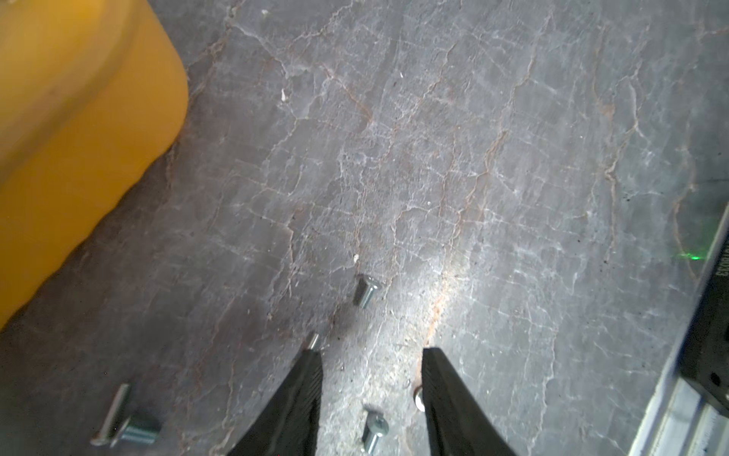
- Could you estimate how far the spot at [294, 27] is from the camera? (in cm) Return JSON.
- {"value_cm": 14.8}
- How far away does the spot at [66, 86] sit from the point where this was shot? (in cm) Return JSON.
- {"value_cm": 6.6}
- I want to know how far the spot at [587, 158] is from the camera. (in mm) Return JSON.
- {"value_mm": 182}
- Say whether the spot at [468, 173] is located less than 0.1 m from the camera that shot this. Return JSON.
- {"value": false}
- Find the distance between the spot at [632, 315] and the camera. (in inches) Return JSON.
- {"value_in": 6.9}
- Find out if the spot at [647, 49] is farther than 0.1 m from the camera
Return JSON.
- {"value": true}
